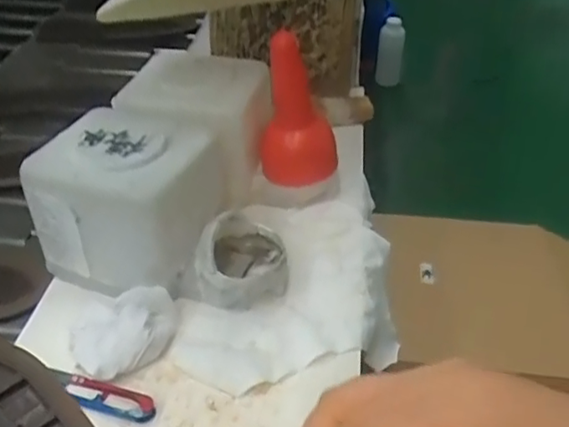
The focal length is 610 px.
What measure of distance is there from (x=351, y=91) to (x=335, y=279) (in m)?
0.28

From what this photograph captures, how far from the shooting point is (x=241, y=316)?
0.47m

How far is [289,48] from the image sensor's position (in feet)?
1.57

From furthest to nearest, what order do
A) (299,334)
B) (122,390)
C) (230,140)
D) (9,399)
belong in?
(230,140), (299,334), (122,390), (9,399)

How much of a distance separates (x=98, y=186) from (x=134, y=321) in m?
0.10

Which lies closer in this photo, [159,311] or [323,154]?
[159,311]

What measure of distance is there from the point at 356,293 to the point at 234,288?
101 mm

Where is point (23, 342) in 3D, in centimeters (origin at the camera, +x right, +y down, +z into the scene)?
(-19.9, 9.8, 46.2)

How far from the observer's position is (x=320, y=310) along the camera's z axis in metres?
0.48

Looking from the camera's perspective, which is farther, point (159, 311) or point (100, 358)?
point (159, 311)

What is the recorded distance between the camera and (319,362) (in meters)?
0.43

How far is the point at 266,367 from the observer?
432 millimetres

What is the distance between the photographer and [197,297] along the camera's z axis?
1.575 ft

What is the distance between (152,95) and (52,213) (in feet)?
0.43

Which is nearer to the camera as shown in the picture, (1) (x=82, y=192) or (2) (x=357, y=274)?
(1) (x=82, y=192)

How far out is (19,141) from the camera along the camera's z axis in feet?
2.42

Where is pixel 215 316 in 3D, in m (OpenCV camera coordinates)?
(-0.053, 0.079, 0.467)

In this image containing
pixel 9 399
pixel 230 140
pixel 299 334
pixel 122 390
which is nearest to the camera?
pixel 9 399

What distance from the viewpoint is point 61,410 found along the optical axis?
0.23 metres

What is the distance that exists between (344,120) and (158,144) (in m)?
0.27

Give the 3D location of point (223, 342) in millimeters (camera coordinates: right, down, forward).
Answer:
(-45, 95, 447)

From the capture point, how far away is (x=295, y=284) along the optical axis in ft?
1.66

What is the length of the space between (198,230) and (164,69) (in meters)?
0.16
